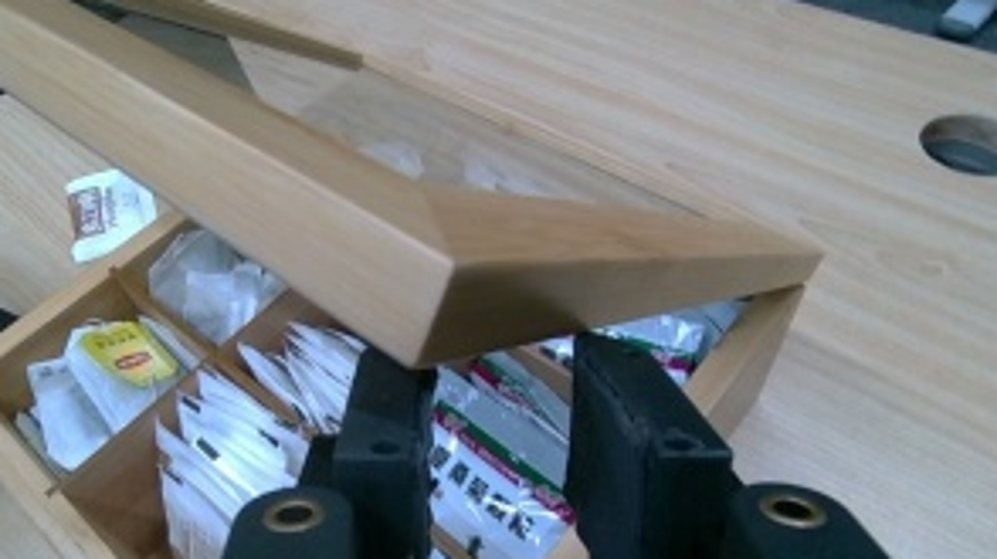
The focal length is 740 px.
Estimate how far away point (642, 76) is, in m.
0.449
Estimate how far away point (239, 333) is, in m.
0.271
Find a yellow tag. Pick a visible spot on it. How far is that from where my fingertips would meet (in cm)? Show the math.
Where the fingertips would meet: at (497, 394), depth ≈ 11.2 cm
Yellow tag: at (123, 347), depth ≈ 28.8 cm
Ahead = object depth − fingertip depth = 28.8 − 11.2 = 17.6 cm
Right of the fingertips ≈ -13.2 cm
Down from the fingertips ≈ -0.6 cm
Total distance = √(ahead² + right² + down²) = √(17.6² + (-13.2)² + (-0.6)²) = 22.0 cm
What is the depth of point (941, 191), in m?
0.368
